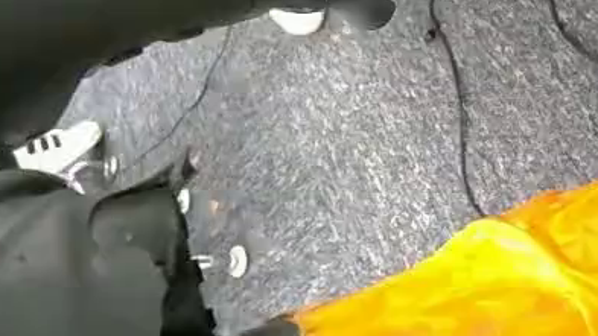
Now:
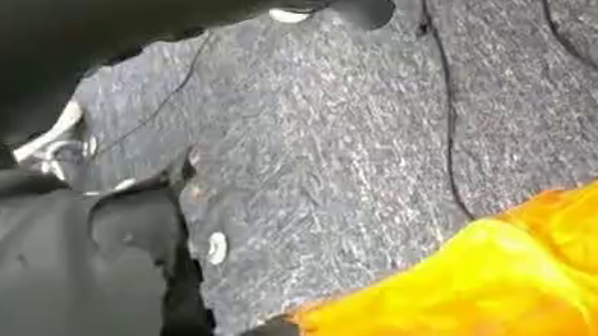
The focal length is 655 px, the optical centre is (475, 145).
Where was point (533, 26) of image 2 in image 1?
[540, 26]
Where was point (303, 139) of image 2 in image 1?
[318, 149]
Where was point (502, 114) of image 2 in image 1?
[514, 115]
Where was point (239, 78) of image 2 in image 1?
[253, 92]
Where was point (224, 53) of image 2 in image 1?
[238, 68]
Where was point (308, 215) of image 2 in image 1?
[325, 224]
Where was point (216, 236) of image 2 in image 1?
[237, 249]
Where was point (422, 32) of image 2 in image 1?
[430, 38]
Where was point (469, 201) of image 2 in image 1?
[484, 203]
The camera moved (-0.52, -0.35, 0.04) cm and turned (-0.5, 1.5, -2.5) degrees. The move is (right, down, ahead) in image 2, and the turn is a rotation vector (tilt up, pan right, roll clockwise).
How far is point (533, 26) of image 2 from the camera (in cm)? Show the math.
Same point in image 1: (540, 26)
Lens distortion: small
Corrected for the turn = (540, 26) rotated by (0.5, -1.5, 2.5) degrees = (528, 23)
Disparity in x = 528 - 533 = -5 px, too small to triangulate
Estimated depth ≈ 79.0 cm
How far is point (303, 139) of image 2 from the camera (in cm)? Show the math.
Same point in image 1: (318, 149)
Lens distortion: small
Corrected for the turn = (318, 149) rotated by (0.5, -1.5, 2.5) degrees = (300, 136)
Disparity in x = 300 - 303 = -3 px, too small to triangulate
Estimated depth ≈ 97.3 cm
